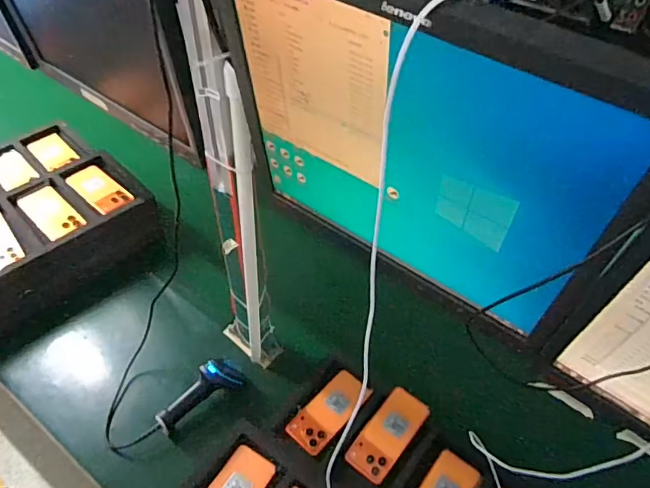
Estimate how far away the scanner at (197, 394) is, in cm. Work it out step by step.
Edges: (156, 420), (237, 368)
Actual span parallel to the image plane ≈ 17.7 cm
Span in the image = √((237 - 156)² + (420 - 368)²) = 96 px
Focal length ≈ 480 px
Distance from the camera = focal length · actual span / span in the image = 480 · 17.7 / 96 = 88.5 cm
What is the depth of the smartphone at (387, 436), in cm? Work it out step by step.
Edges: (414, 396), (359, 473)
Actual span parallel to the image plane ≈ 16.9 cm
Span in the image = √((414 - 359)² + (473 - 396)²) = 95 px
Distance from the camera = focal length · actual span / span in the image = 480 · 16.9 / 95 = 85.4 cm
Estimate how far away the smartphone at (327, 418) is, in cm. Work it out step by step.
Edges: (358, 378), (297, 444)
Actual span parallel to the image plane ≈ 16.5 cm
Span in the image = √((358 - 297)² + (444 - 378)²) = 90 px
Distance from the camera = focal length · actual span / span in the image = 480 · 16.5 / 90 = 88.0 cm
